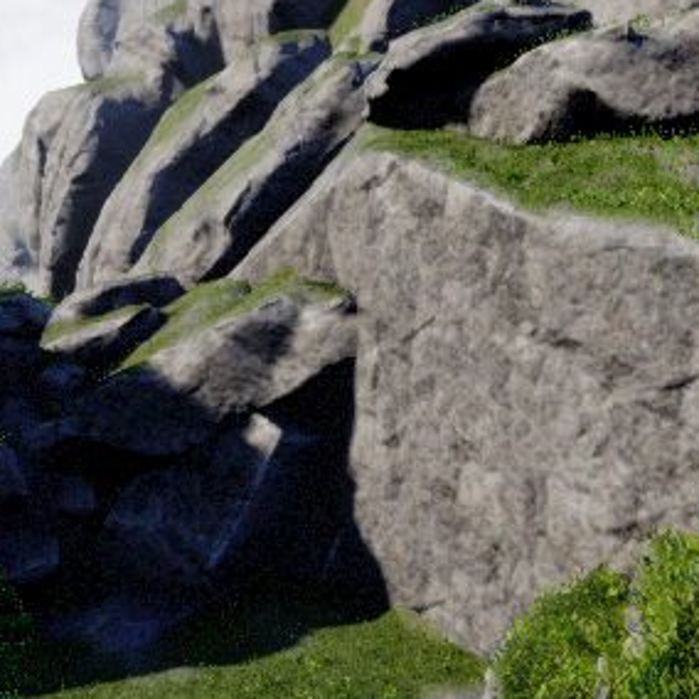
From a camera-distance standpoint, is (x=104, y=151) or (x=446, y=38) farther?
(x=104, y=151)

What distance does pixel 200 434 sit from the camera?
3296 centimetres

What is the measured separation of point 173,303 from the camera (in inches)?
1502

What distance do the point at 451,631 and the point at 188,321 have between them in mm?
16285

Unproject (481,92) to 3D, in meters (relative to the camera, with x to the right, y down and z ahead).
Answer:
(5.37, -10.58, 30.87)

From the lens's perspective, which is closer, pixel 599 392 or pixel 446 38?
pixel 599 392

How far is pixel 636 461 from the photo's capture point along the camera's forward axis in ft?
74.3

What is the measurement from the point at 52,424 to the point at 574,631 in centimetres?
1875

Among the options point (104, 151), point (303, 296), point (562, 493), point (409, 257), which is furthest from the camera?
point (104, 151)

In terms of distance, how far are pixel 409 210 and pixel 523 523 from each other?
11316 millimetres

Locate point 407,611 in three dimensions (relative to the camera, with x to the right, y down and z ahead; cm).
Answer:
(217, 963, 3247)

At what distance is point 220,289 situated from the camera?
1454 inches

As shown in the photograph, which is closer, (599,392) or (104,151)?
(599,392)

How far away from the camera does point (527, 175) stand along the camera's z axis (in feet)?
83.9

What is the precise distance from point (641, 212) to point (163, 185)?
4562cm

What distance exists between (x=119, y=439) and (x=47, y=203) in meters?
41.1

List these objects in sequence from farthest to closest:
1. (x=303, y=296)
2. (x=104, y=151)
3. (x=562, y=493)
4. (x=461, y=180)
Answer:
(x=104, y=151) > (x=303, y=296) > (x=461, y=180) > (x=562, y=493)

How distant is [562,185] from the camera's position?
2585 cm

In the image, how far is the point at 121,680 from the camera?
29.0 meters

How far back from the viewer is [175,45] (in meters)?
68.1

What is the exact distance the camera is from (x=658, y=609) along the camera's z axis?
64.1 feet

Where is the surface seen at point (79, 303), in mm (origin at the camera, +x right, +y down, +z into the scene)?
(-12439, -2313, 36272)

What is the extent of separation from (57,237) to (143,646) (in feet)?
141
